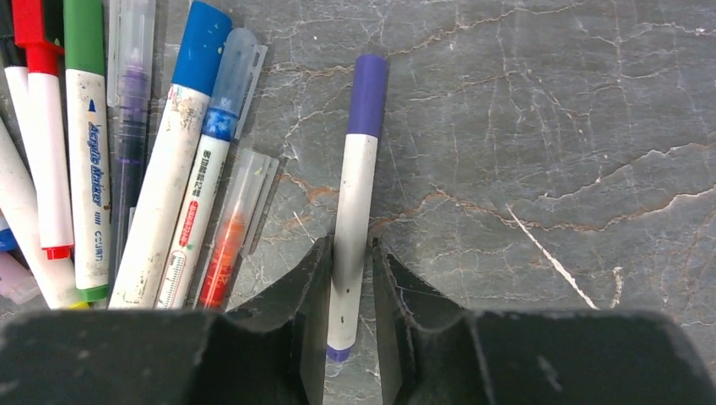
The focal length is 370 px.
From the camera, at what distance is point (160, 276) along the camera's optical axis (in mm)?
145

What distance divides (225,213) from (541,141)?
13.3 centimetres

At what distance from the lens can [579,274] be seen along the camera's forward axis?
6.07 inches

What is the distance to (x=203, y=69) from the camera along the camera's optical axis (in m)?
0.135

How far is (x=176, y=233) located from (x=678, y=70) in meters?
0.210

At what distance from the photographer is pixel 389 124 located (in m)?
0.149

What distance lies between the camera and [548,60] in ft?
0.479

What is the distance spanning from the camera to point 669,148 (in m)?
0.149

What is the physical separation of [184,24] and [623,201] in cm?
19.5

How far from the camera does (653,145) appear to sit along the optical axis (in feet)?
0.488

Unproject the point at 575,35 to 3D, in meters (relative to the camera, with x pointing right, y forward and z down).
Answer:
(0.088, 0.145, -0.067)

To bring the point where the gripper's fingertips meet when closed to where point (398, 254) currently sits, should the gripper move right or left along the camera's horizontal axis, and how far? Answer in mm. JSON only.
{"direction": "right", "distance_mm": 20}

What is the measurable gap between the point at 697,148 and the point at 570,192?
0.054 meters

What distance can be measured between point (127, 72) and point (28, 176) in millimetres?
62

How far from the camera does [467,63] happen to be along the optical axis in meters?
0.147

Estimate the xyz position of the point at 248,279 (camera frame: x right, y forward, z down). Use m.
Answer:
(-0.046, 0.156, 0.033)

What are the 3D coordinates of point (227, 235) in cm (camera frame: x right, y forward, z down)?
(-5.2, 14.8, 1.3)

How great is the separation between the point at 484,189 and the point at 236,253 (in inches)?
4.17

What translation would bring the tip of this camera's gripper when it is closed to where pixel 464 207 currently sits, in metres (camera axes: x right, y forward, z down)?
(0.047, 0.002, -0.015)

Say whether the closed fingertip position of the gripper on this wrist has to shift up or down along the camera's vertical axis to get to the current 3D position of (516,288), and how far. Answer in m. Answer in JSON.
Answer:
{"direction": "down", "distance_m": 0.019}

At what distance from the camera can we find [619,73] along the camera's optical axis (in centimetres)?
14.6

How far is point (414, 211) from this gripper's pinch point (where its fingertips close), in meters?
0.030
